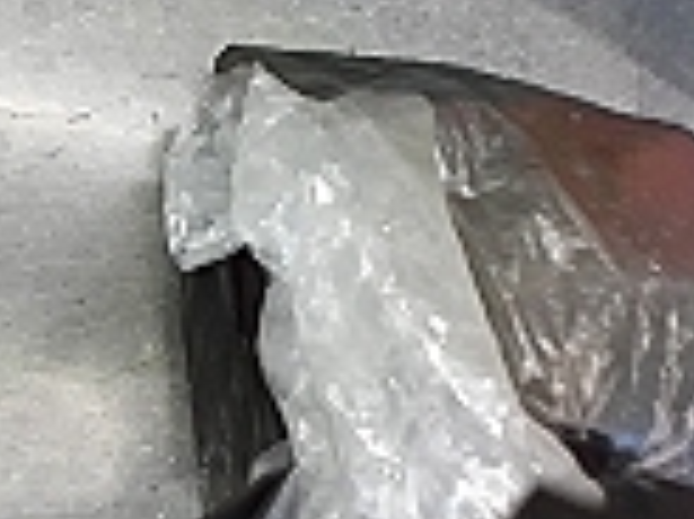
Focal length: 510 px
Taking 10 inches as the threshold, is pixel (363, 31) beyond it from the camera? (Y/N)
Y
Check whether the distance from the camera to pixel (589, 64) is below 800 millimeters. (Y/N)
Y
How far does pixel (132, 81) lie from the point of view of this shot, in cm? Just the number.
30.9
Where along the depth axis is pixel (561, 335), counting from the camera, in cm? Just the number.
12.7
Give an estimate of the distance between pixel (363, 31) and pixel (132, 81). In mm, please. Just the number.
175
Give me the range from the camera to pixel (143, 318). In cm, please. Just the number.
30.2
